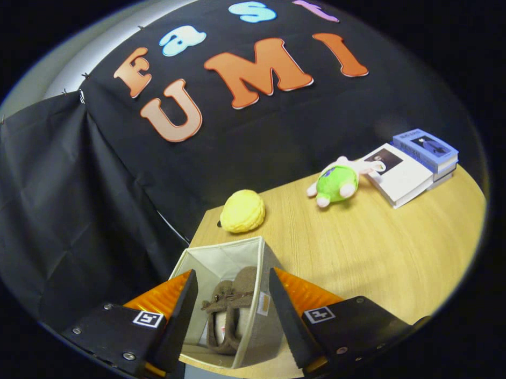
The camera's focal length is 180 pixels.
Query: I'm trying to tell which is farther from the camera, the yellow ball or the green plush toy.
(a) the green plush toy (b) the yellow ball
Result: (b) the yellow ball
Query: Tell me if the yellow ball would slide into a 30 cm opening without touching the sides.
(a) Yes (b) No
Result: (a) Yes
